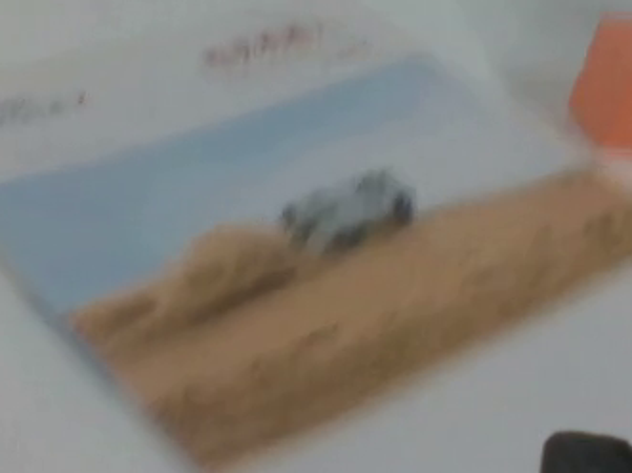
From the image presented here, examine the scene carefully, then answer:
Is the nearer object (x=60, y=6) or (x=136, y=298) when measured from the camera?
(x=136, y=298)

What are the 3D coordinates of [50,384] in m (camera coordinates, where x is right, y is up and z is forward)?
(-0.072, -0.040, 0.309)

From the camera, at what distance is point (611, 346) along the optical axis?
14.64 inches

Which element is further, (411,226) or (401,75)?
(401,75)

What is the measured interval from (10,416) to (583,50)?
342 millimetres

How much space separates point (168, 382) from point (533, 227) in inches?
6.26

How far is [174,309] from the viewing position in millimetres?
344

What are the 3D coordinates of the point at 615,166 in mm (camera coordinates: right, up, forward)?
(114, 27, 465)

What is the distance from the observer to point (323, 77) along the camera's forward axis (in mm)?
479

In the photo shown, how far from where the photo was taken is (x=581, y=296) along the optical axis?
0.390 meters

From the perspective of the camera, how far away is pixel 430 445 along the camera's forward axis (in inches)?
12.60

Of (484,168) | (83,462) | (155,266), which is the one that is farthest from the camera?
(484,168)

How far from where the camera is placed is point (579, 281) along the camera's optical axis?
1.303ft

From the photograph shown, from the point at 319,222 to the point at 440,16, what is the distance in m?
0.184

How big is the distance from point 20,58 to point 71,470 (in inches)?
8.31

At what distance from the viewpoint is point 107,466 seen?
289 millimetres

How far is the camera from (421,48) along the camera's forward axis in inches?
20.22

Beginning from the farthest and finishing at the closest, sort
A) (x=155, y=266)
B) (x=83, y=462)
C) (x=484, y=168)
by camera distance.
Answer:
1. (x=484, y=168)
2. (x=155, y=266)
3. (x=83, y=462)

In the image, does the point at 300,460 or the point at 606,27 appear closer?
the point at 300,460

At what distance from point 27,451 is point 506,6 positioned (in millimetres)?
358

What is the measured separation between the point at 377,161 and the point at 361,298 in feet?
0.271

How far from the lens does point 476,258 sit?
39.6 cm

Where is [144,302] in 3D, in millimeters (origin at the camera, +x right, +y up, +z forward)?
(-51, -20, 344)
